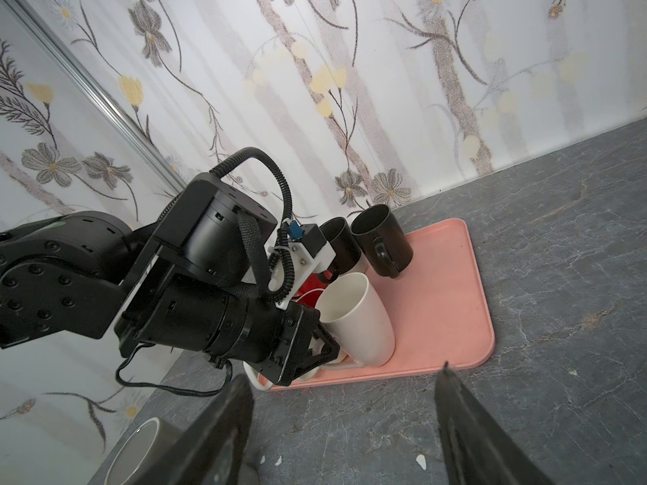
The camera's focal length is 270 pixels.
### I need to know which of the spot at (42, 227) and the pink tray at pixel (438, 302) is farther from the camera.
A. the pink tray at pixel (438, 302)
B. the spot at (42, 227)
A.

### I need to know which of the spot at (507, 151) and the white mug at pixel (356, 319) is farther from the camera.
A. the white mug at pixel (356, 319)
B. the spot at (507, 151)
B.

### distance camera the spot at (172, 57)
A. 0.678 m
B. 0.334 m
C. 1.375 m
A.

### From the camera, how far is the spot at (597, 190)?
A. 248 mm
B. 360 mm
B.

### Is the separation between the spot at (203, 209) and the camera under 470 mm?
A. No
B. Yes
B.

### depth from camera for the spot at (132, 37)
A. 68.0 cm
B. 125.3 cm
A.

